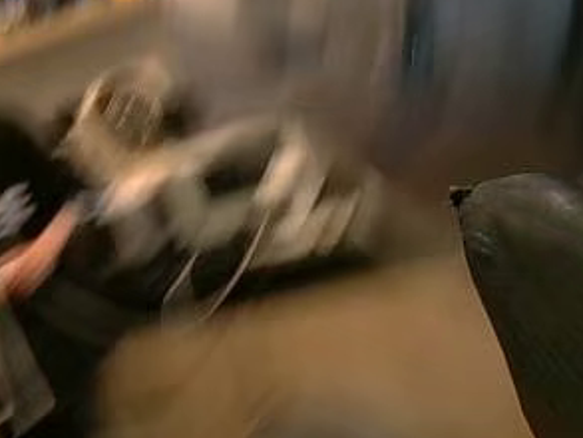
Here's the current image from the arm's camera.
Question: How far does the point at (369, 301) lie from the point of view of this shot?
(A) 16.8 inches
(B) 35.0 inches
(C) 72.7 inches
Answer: B

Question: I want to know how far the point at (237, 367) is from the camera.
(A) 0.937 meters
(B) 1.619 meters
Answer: A

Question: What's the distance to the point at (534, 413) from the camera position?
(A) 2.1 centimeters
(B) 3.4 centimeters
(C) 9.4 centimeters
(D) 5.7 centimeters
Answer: C

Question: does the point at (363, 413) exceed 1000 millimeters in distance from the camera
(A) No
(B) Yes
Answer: A

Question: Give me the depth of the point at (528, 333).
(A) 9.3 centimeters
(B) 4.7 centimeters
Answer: A

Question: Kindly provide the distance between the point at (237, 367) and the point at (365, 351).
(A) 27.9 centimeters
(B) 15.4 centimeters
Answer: B

